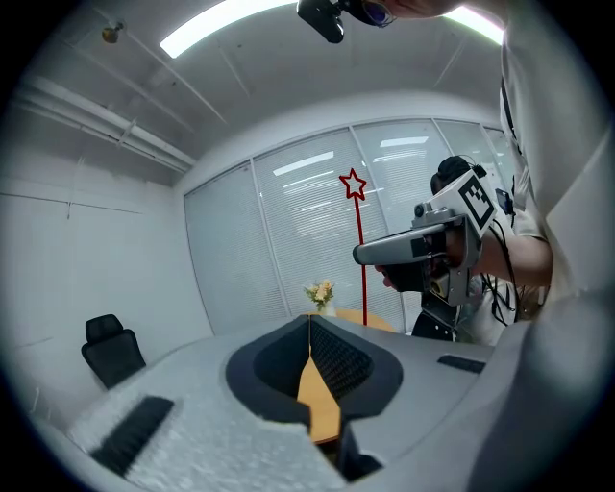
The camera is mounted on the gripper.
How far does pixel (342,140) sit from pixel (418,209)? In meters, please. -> 1.54
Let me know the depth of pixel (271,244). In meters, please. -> 1.39
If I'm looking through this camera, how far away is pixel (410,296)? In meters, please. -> 1.18
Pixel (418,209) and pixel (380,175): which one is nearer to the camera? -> pixel (418,209)
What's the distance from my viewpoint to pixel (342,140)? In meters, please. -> 1.30
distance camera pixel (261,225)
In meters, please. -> 1.42
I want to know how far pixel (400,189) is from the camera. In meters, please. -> 1.21
